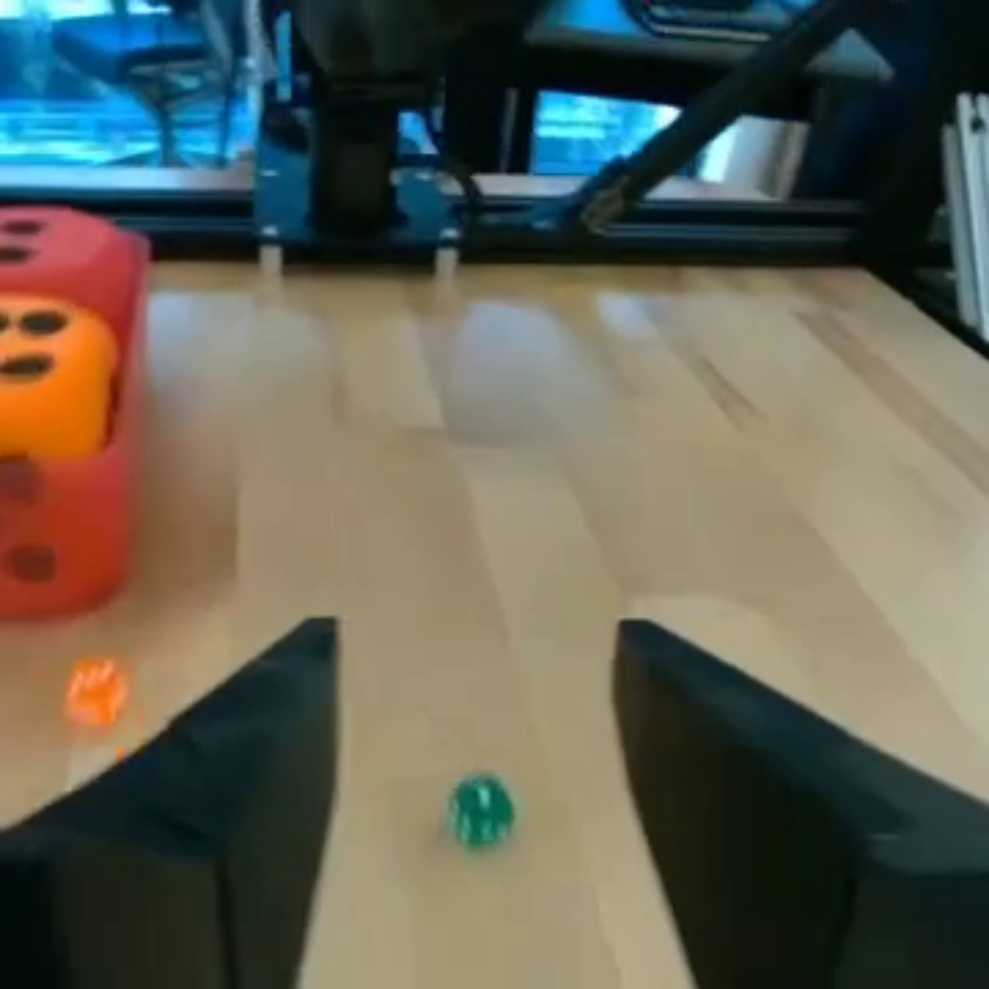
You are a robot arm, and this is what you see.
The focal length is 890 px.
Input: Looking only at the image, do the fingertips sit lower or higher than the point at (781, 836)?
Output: higher
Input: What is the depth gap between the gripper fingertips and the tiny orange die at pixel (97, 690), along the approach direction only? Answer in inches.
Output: 5.5
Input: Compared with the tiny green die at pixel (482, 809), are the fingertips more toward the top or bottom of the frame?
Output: top
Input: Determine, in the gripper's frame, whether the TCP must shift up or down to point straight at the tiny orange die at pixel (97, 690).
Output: down
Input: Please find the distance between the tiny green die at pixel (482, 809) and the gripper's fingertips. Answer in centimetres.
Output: 15.1
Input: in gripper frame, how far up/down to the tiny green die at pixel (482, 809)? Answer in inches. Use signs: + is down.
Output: 4.2
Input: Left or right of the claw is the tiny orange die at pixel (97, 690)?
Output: left
